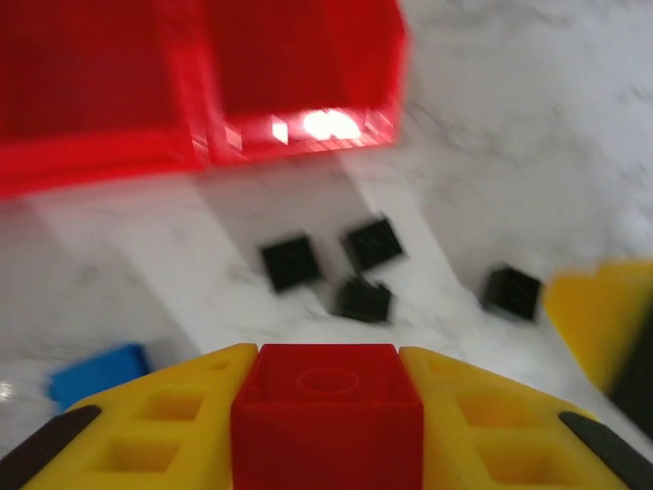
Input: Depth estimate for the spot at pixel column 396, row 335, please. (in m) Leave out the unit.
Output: 0.26
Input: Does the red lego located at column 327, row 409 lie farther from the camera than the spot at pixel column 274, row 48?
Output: nope
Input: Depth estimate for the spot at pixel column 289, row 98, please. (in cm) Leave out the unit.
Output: 28
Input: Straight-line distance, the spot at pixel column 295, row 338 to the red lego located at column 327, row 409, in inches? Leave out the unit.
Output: 8
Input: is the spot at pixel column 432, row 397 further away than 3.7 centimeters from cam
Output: yep
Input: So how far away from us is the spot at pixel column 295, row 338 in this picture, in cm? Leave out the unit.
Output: 25
